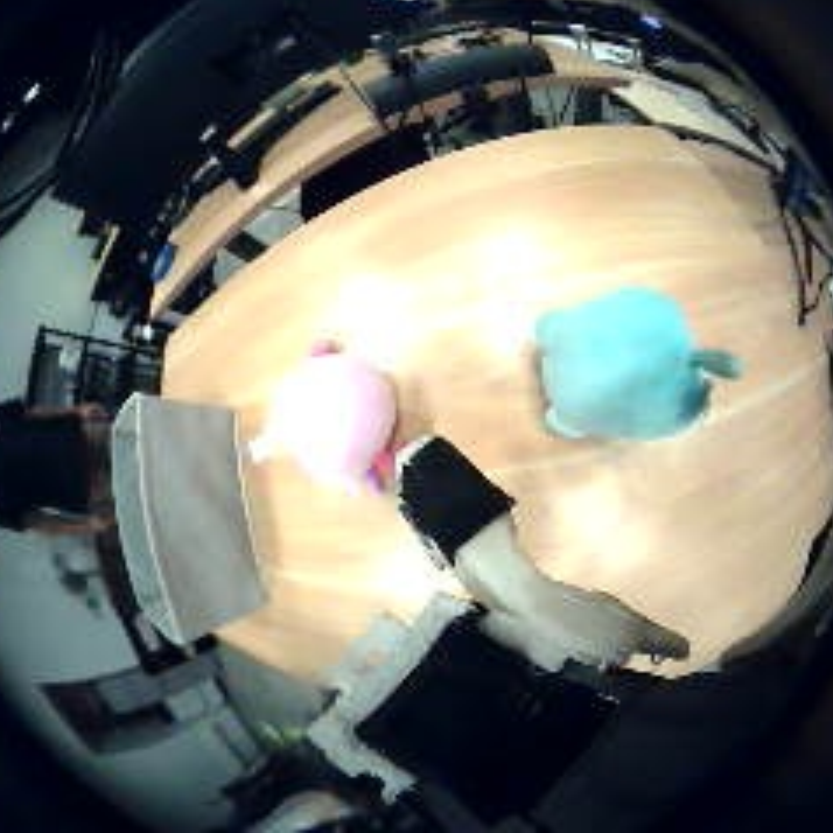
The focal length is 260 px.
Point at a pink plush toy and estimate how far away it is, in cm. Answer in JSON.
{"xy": [330, 418], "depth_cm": 20.8}
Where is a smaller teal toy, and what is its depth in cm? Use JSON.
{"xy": [624, 369], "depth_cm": 12.4}
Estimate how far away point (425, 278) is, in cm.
28.3
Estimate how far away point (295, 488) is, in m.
0.33
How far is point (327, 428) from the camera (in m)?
0.21
